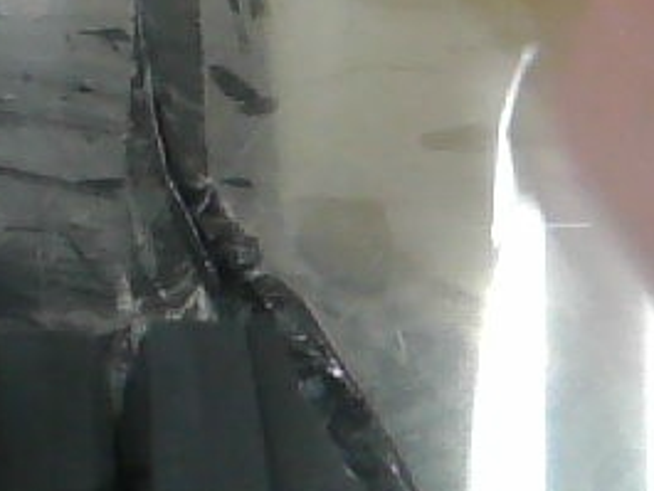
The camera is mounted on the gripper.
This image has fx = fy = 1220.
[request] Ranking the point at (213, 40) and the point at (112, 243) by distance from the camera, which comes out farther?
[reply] the point at (213, 40)
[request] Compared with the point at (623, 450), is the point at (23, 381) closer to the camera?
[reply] yes
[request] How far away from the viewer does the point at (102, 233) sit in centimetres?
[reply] 21.7 centimetres
